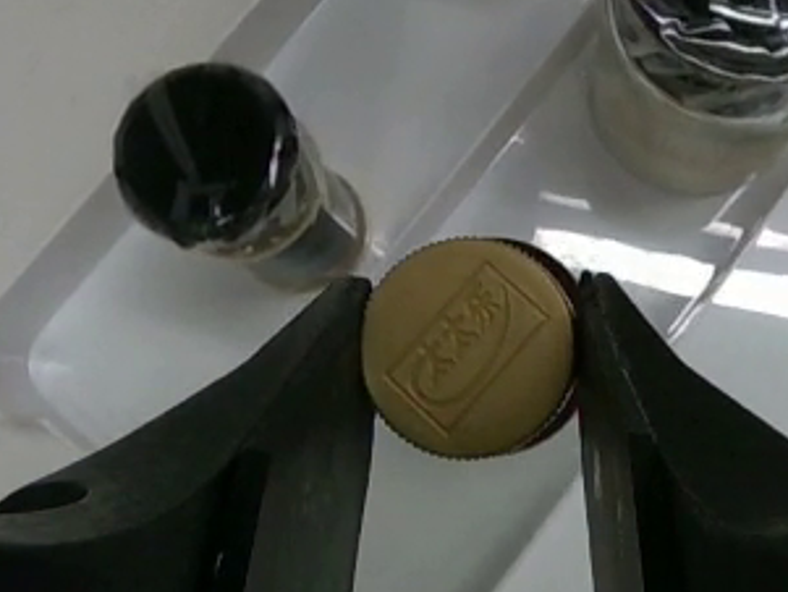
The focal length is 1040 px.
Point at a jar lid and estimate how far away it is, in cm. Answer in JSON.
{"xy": [210, 137], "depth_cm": 22.3}
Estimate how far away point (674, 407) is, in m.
0.094
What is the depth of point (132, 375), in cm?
31.6
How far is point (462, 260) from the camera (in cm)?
13.1
